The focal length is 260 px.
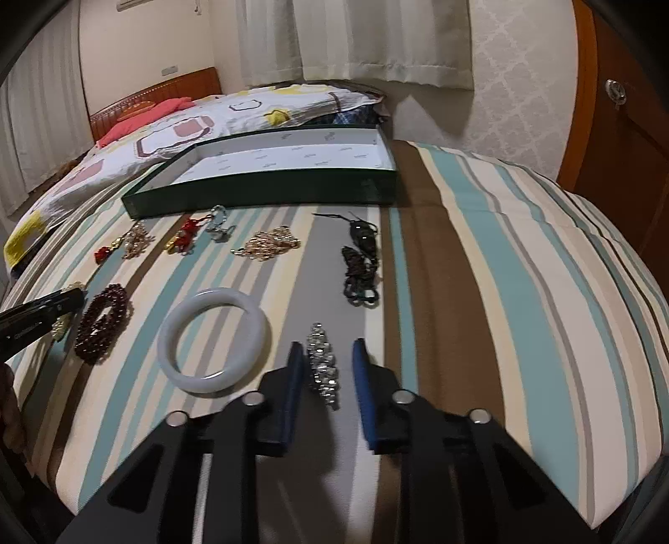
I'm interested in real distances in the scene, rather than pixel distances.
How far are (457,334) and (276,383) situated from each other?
0.104m

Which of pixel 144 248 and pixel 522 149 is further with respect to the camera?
pixel 522 149

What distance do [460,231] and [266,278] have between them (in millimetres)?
167

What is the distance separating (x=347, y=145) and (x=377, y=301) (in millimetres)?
319

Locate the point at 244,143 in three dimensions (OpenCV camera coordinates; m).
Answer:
(-0.141, -0.250, 0.381)

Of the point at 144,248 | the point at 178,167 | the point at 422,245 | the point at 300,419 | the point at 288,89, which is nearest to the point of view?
the point at 300,419

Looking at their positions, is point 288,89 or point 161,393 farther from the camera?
point 288,89

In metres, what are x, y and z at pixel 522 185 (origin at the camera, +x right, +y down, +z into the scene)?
(0.297, -0.153, 0.278)

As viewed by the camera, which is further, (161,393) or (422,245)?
(422,245)

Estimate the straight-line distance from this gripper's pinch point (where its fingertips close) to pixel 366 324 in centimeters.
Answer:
3.0

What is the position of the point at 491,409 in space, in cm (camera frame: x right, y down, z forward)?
(8.5, 6.2, 9.9)

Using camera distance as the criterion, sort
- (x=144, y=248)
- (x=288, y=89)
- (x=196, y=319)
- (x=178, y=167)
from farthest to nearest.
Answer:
(x=288, y=89) → (x=178, y=167) → (x=144, y=248) → (x=196, y=319)

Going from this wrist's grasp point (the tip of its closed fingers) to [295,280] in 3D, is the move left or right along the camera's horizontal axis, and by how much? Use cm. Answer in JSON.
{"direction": "left", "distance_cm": 2.1}

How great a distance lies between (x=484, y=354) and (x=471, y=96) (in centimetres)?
88.0

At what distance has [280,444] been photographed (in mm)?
63

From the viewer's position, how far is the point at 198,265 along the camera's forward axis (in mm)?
188

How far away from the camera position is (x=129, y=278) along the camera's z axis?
18.4 cm

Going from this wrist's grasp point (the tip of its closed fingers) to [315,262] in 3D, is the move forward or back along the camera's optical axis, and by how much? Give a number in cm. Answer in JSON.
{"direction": "forward", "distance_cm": 5.2}

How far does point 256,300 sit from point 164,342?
67 mm

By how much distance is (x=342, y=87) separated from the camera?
0.871 m

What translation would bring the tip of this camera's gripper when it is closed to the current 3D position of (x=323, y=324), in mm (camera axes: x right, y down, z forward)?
(-2, -15, 16)

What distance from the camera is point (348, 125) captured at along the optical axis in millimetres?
352

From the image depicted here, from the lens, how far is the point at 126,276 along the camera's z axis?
0.187 metres

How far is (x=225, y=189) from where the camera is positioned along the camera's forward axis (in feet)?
0.755

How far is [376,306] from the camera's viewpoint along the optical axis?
0.496 feet

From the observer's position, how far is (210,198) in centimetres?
24.0

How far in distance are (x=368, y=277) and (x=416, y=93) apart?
95.0cm
